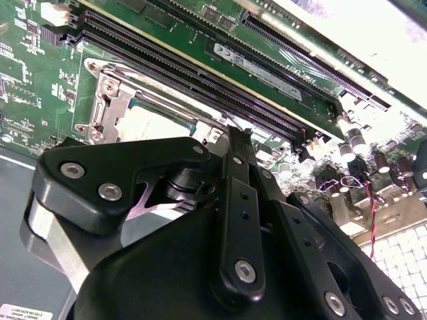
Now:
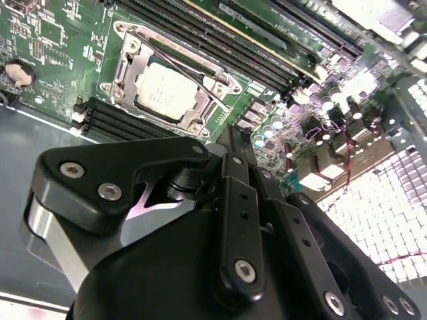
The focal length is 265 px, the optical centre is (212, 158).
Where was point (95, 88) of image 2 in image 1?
[70, 128]
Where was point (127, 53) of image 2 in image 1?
[103, 95]
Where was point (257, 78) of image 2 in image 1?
[262, 125]
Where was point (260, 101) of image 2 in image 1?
[266, 147]
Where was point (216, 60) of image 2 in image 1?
[212, 104]
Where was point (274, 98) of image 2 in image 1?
[283, 145]
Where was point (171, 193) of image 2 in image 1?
on the gripper
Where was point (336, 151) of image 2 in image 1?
[355, 205]
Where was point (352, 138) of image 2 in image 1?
[376, 193]
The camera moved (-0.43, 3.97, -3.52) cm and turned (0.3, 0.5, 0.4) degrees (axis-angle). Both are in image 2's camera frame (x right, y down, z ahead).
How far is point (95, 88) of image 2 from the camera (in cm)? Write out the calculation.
In image 1: (70, 128)
Lens distortion: small
Without the rotation = (70, 128) rotated by (-0.3, -0.5, -0.4) degrees = (67, 130)
Shift in y = 130 - 88 = 42 px
Pixels from centre = 130 - 158 = -28 px
Depth = (focal length · move down - pixels from centre · move ahead) / shift = (265 · 3.97 - (-28) · (-3.52)) / 42 = (1052.05 - 98.56) / 42 = 953.49 / 42 = 22.7 cm
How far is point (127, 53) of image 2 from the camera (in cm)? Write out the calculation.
In image 1: (103, 95)
Lens distortion: small
Without the rotation = (103, 95) rotated by (-0.3, -0.5, -0.4) degrees = (100, 97)
Shift in y = 97 - 53 = 44 px
Pixels from centre = 97 - 158 = -61 px
Depth = (focal length · move down - pixels from centre · move ahead) / shift = (265 · 3.97 - (-61) · (-3.52)) / 44 = (1052.05 - 214.72) / 44 = 837.33 / 44 = 19.0 cm
